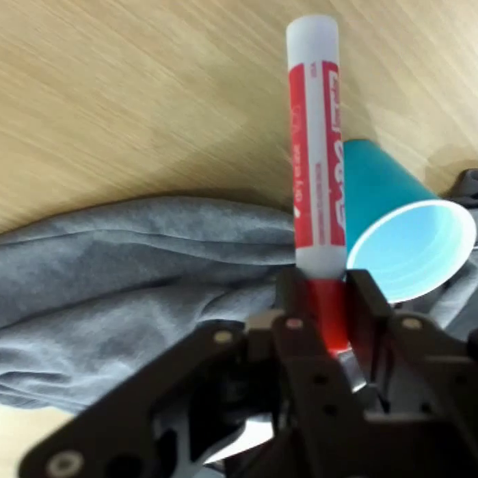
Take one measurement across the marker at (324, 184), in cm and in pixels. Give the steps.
True size: about 1.7 cm
Opposite edges: (293, 186), (343, 183)
Apparent size = sqrt((343 - 293)^2 + (186 - 183)^2) = 50 px
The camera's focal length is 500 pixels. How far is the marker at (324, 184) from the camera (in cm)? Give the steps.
Distance = focal length * true size / apparent size = 500 * 1.7 / 50 = 17.0 cm
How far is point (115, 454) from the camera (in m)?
0.085
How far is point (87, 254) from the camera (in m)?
0.434
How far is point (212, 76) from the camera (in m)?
0.363
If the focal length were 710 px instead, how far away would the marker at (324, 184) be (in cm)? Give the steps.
Distance = focal length * true size / apparent size = 710 * 1.7 / 50 = 24.1 cm
